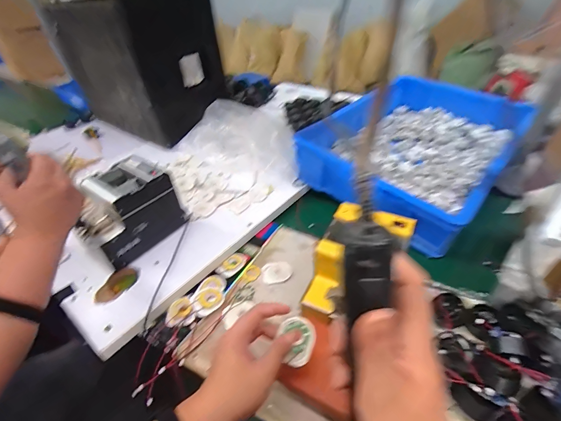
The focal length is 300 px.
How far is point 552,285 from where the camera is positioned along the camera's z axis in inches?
17.45

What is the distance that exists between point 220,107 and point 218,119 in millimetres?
34

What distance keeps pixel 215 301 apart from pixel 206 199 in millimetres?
283

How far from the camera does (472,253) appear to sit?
29.05 inches

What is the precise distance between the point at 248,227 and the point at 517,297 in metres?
0.50

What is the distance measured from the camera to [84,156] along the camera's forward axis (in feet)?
3.62

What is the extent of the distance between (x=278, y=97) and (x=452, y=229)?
0.97 m

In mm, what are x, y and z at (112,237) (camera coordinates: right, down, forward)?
(-316, 51, 569)

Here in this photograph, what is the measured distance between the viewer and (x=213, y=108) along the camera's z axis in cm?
83.0

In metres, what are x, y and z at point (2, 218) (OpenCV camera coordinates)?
(-0.720, 0.021, 0.784)

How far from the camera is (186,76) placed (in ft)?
3.06

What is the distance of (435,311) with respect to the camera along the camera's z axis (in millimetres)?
498

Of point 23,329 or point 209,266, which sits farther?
point 209,266

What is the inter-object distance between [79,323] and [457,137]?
1048mm

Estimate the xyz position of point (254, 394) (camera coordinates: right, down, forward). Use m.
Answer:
(-0.029, 0.204, 0.337)

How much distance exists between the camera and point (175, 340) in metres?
0.51

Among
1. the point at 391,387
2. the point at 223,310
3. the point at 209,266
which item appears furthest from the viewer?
the point at 209,266

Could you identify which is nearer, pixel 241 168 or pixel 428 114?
pixel 241 168

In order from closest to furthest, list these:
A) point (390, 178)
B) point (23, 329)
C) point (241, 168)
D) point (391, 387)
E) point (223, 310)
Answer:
point (391, 387), point (23, 329), point (223, 310), point (390, 178), point (241, 168)

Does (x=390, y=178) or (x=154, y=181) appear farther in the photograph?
(x=390, y=178)

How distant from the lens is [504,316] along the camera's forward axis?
1.552 ft

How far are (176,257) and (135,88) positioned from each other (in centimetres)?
54.0

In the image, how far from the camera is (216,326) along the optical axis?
52.7 cm
